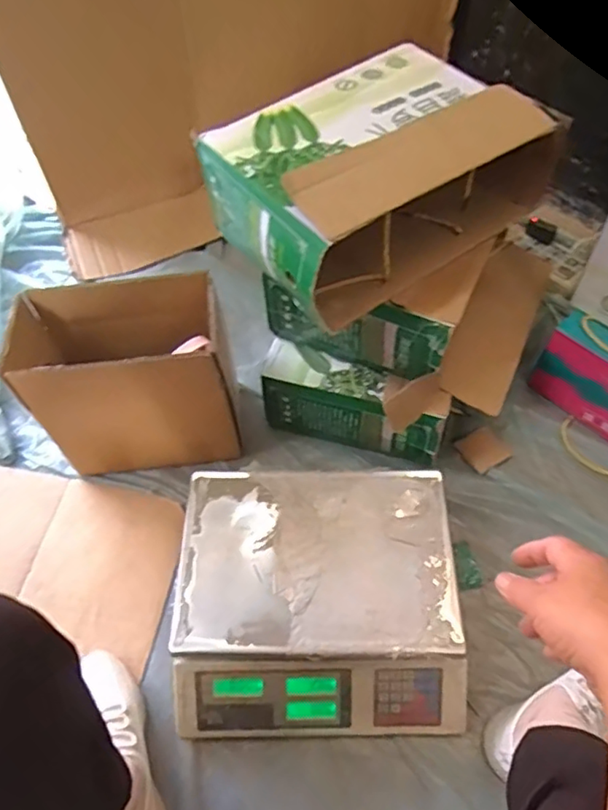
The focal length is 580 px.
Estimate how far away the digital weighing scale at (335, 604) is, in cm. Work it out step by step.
Endpoints: (168, 642), (466, 644)
Real span ≈ 37.1 cm
Span in the image = √((466 − 168)² + (644 − 642)²) = 298 px
Distance = focal length × real span / span in the image = 580 × 37.1 / 298 = 72.2 cm
